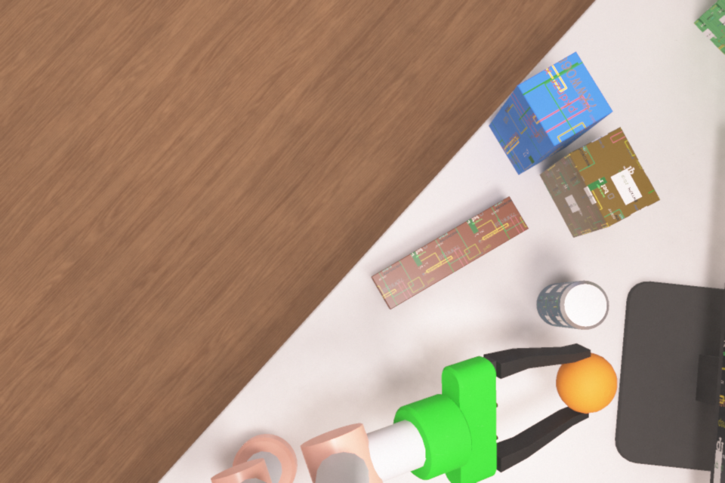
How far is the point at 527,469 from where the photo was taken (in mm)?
1044

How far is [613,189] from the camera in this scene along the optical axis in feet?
2.998

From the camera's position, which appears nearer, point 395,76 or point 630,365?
point 630,365

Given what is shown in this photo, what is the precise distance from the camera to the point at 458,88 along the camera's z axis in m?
1.814

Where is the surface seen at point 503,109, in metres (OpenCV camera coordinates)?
(0.158, -0.149, 0.969)

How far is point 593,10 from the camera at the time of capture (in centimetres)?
108.5

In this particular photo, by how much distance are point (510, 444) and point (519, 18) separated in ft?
3.967

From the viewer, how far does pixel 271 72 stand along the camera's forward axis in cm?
181.6

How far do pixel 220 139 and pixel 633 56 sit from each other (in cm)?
96.6

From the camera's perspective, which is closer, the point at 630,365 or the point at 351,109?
the point at 630,365

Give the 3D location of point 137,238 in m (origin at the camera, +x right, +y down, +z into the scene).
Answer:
(-0.466, -0.007, 1.791)

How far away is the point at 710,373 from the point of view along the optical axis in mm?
1005

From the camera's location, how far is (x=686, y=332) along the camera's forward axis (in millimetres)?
1046

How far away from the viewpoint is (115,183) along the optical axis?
179.9 centimetres

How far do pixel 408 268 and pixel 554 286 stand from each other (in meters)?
0.172

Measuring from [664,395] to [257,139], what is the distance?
104.2cm

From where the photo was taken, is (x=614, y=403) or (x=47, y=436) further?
(x=47, y=436)
